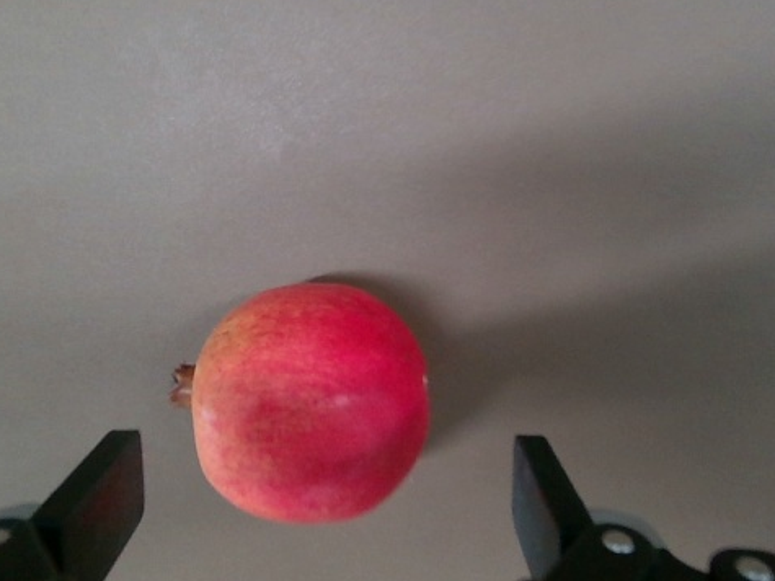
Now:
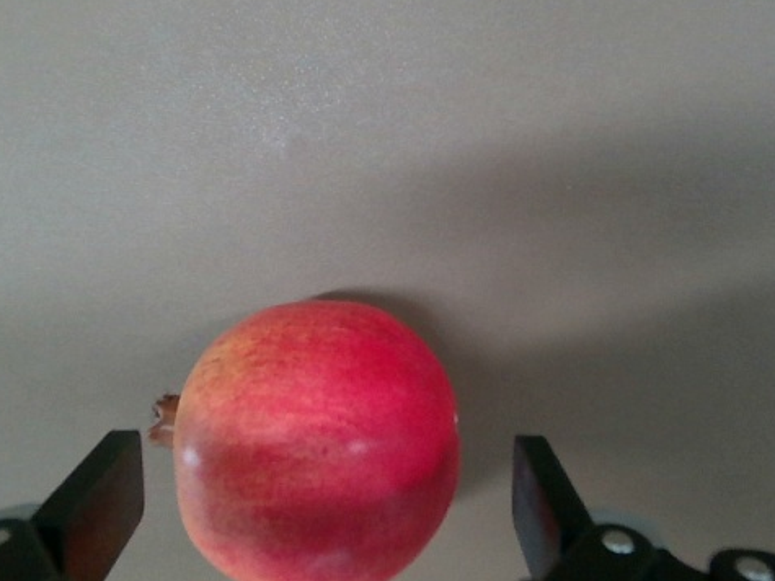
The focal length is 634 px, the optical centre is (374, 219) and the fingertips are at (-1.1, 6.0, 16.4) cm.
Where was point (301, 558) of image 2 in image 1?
[297, 489]
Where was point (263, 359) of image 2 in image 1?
[264, 331]
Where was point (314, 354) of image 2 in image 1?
[305, 327]
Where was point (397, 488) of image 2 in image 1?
[374, 432]
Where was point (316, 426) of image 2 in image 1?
[308, 383]
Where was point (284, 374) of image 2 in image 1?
[281, 343]
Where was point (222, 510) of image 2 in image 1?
[233, 451]
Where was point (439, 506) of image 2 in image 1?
[412, 448]
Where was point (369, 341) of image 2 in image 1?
[351, 316]
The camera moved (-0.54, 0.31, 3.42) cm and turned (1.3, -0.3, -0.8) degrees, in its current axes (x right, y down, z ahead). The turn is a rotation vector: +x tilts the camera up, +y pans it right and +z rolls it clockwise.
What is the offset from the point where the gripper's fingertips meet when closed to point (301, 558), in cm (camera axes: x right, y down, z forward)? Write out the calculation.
Same point in image 1: (297, 489)
Lens distortion: small
Without the rotation = (297, 489) rotated by (-1.3, 0.3, 0.8) degrees = (296, 505)
Disparity in y = 505 - 558 = -53 px
Pixels from centre = 505 - 219 = 286 px
Depth = (focal length · move down - pixels from centre · move ahead) / disparity = (634 · 0.31 - 286 · 3.42) / (-53) = (196.54 - 978.12) / (-53) = -781.58 / (-53) = 14.7 cm
Right of the camera = (x - centre x) · depth / focal length = (301 - 374) · 14.7 / 634 = -1.7 cm
Down from the camera = (y - centre y) · depth / focal length = (558 - 219) · 14.7 / 634 = 7.9 cm
From the fingertips = (right, down, depth) - fingertips = (-1.7, 7.9, 14.7) - (-1.1, 6.0, 16.4) = (-0.6, 1.9, -1.7) cm
Would closing now pinch that exact spot? maybe
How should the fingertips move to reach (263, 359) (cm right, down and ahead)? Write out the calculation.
Same point in image 1: (264, 331)
Lens distortion: small
Without the rotation = (264, 331) rotated by (-1.3, 0.3, 0.8) degrees = (265, 344)
Disparity in y = 344 - 359 = -15 px
Pixels from centre = 344 - 219 = 125 px
Depth = (focal length · move down - pixels from centre · move ahead) / disparity = (634 · 0.31 - 125 · 3.42) / (-15) = (196.54 - 427.5) / (-15) = -230.96 / (-15) = 15.4 cm
Right of the camera = (x - centre x) · depth / focal length = (263 - 374) · 15.4 / 634 = -2.7 cm
Down from the camera = (y - centre y) · depth / focal length = (359 - 219) · 15.4 / 634 = 3.4 cm
From the fingertips = (right, down, depth) - fingertips = (-2.7, 3.4, 15.4) - (-1.1, 6.0, 16.4) = (-1.6, -2.6, -1.0) cm
Would closing now pinch that exact spot? no
